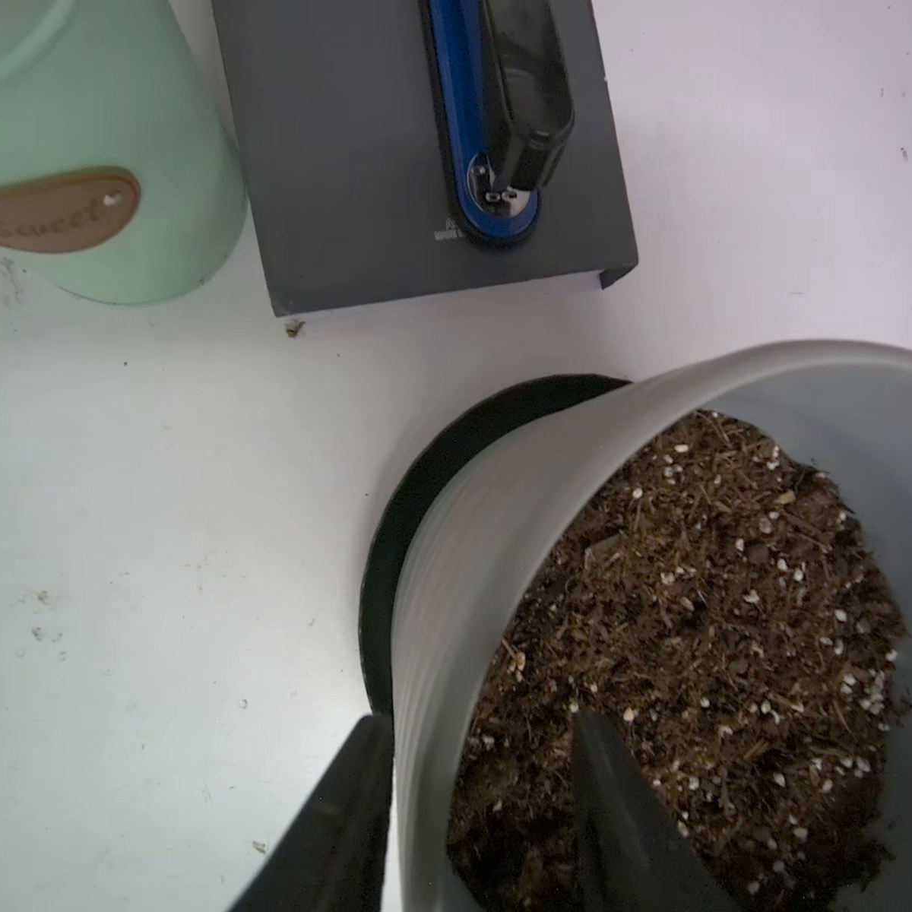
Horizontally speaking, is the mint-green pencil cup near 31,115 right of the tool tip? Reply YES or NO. NO
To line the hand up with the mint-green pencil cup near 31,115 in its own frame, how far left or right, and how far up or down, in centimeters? left by 11.0 centimeters, up by 10.0 centimeters
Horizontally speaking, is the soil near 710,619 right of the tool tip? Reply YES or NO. YES
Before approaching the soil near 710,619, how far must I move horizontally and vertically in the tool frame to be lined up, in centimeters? right by 8.0 centimeters, down by 4.4 centimeters
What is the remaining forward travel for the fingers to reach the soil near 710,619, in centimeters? about 7.5 centimeters
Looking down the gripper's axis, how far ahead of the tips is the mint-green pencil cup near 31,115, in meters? about 0.082 meters
